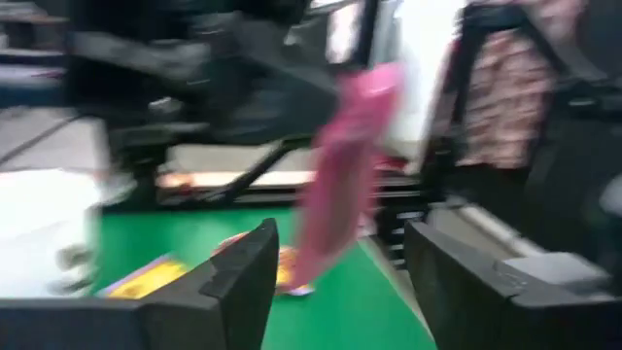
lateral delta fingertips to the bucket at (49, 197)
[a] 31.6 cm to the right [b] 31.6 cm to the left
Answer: b
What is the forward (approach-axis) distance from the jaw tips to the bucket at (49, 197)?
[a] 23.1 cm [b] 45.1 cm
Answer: a
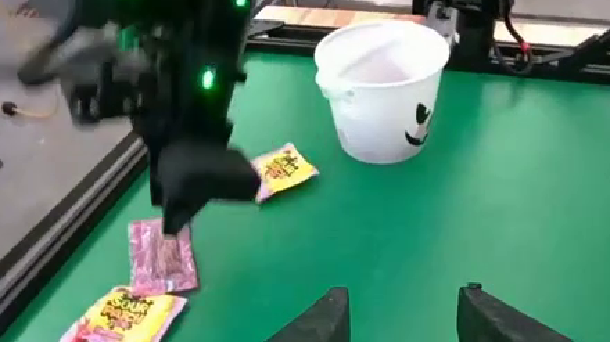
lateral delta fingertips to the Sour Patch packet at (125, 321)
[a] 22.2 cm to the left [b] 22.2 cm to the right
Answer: a
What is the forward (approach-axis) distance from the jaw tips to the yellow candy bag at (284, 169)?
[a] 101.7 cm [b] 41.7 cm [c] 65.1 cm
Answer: b
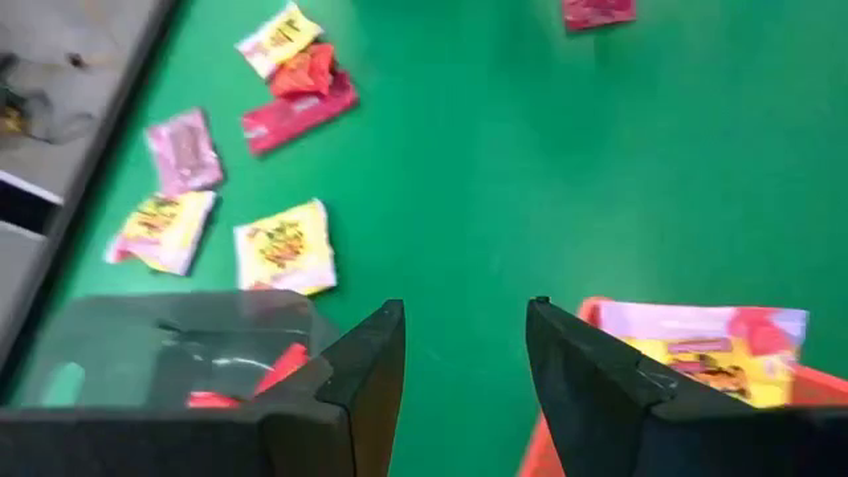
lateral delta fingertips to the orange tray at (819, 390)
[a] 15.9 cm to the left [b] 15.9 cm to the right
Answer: b
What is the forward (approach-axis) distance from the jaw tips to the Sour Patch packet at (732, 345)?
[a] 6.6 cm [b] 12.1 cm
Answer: a
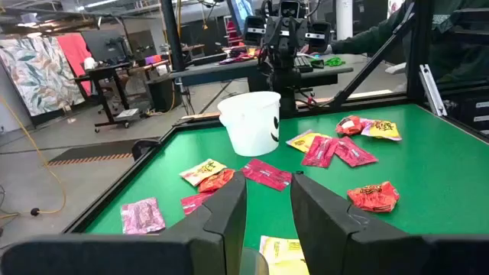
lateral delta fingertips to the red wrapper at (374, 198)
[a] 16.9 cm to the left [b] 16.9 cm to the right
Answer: b
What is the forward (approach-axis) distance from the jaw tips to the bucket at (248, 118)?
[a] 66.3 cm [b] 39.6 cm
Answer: b
